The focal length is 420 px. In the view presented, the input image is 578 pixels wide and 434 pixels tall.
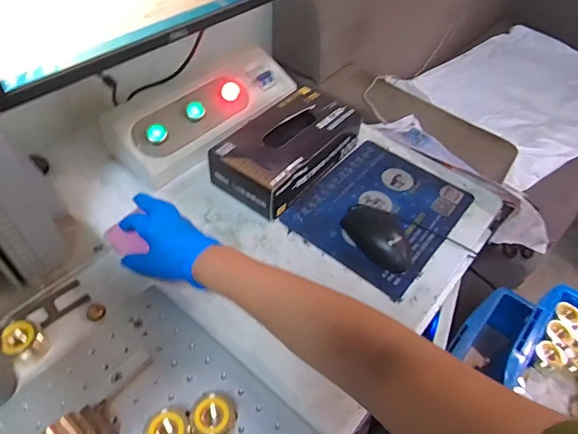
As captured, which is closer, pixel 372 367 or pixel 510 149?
pixel 372 367

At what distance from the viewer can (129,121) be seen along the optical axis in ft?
2.00

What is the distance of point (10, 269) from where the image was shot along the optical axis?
47.4 centimetres

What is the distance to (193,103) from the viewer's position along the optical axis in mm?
657

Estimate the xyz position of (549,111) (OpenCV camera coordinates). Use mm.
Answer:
(807, -325, 1313)

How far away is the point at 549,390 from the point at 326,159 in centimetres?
45.6

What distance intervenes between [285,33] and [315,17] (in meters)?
0.09

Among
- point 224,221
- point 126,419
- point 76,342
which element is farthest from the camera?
point 224,221

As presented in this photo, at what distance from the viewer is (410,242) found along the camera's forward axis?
1.906ft

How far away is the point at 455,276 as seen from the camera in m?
0.57

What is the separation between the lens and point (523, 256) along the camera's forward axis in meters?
0.92

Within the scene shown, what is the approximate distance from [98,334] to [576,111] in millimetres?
1417

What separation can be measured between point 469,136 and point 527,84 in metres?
0.57

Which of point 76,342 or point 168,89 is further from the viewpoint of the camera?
point 168,89

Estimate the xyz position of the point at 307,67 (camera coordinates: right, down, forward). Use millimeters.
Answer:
(47, -381, 1079)

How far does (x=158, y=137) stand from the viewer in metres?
0.62

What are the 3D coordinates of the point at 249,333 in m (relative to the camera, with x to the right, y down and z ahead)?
(-0.045, 0.135, 0.490)

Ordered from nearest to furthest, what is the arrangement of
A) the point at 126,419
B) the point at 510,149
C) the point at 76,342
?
the point at 126,419 < the point at 76,342 < the point at 510,149

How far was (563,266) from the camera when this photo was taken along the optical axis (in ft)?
4.82

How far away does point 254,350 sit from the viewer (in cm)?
47.6

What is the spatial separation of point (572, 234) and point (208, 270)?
5.378 ft

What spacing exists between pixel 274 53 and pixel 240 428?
3.084ft

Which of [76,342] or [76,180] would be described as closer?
[76,342]
